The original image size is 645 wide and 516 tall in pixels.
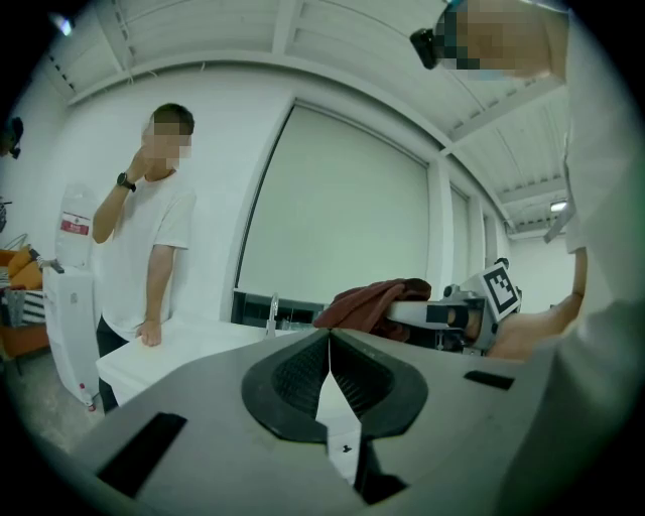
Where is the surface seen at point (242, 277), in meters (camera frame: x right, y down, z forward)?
(-0.486, 0.127, 0.834)

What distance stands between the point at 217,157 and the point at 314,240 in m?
0.77

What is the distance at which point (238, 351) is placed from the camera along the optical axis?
0.07m

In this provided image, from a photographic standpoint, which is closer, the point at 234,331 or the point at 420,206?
the point at 234,331

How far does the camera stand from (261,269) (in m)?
0.87

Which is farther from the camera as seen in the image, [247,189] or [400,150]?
[400,150]

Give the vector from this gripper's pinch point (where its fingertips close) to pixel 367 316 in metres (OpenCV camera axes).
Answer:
(0.038, 0.012, 0.045)

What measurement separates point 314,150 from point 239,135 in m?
0.54

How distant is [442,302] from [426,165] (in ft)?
6.35

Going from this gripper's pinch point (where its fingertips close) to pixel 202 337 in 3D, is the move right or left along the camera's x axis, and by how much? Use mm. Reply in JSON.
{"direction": "left", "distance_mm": 515}

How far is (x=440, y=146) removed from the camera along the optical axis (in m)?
1.25

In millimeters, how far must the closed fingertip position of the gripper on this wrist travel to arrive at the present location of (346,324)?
54

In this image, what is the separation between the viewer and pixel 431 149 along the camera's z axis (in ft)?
3.98

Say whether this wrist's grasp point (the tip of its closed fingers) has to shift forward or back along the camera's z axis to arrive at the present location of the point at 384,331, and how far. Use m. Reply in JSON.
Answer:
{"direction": "forward", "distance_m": 0.056}

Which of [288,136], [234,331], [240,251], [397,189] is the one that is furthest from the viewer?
[397,189]

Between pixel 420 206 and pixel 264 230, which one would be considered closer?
pixel 264 230

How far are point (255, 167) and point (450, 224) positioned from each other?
68.32 inches

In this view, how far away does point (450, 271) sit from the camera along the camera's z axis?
1.22 metres

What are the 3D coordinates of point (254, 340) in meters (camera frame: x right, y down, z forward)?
(-0.310, 0.372, 0.591)

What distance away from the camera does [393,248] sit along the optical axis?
116.7 centimetres

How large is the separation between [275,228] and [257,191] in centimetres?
26.7

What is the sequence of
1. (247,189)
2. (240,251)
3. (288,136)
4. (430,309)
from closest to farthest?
(430,309) → (247,189) → (240,251) → (288,136)

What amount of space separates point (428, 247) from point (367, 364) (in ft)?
5.24

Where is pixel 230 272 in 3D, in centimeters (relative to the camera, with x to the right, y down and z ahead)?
(-50.5, 8.8, 73.9)

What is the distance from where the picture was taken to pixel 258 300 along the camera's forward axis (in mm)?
1017

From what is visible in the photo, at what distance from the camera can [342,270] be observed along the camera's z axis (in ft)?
3.34

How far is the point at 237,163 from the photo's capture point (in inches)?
27.65
